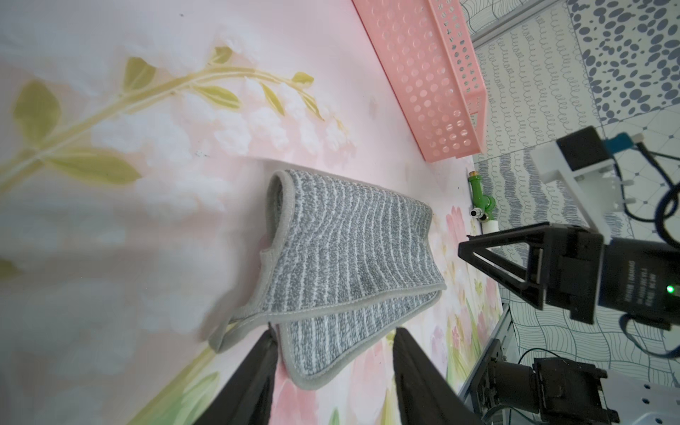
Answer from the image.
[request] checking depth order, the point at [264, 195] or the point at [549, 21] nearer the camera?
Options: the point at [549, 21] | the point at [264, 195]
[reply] the point at [264, 195]
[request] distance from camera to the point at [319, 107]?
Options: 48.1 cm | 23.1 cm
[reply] 23.1 cm
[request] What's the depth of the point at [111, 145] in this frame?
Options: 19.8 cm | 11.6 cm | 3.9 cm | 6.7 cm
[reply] 11.6 cm
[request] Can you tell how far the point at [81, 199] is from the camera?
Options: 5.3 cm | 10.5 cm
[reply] 10.5 cm
